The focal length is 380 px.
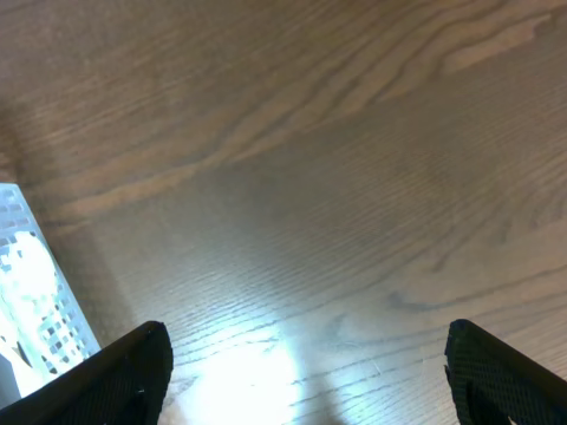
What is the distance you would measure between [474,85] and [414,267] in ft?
0.62

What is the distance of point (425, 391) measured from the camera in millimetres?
395

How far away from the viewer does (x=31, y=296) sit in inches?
12.57

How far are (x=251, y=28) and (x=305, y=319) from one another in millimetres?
283

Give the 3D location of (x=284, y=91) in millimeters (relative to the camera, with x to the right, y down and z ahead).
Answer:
(1, -114, 360)

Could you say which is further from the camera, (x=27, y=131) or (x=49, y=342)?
(x=27, y=131)

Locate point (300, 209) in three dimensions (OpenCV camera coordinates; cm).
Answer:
(1.7, -0.3, 37.2)

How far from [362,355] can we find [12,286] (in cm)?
31.4

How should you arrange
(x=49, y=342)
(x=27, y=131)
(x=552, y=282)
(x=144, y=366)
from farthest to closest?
(x=552, y=282) → (x=27, y=131) → (x=49, y=342) → (x=144, y=366)

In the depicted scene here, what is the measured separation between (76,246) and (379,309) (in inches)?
11.87

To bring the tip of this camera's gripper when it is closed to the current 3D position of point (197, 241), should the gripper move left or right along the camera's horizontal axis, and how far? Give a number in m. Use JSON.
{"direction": "left", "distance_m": 0.086}

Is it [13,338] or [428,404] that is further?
[428,404]

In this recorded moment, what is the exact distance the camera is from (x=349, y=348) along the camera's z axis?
38.8cm

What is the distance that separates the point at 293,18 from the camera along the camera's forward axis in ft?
1.16

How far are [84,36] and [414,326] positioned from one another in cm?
41.9

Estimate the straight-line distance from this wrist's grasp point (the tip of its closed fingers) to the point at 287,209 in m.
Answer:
0.28

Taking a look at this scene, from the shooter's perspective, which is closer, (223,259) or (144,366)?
(144,366)

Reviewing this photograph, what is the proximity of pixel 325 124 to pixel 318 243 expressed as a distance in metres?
0.12

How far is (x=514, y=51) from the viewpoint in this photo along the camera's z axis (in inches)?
14.17

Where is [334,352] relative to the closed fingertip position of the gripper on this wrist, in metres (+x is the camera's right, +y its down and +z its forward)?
(0.048, 0.108, 0.294)

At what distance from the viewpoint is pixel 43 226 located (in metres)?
0.37

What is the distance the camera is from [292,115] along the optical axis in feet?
1.19

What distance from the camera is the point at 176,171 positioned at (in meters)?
0.36

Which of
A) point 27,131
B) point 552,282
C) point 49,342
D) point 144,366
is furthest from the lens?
point 552,282

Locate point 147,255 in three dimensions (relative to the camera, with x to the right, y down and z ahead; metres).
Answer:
(-0.130, 0.041, 0.373)

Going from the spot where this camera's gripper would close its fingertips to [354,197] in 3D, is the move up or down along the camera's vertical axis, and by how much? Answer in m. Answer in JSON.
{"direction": "up", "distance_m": 0.049}

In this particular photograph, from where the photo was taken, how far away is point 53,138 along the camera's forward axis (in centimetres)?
36.0
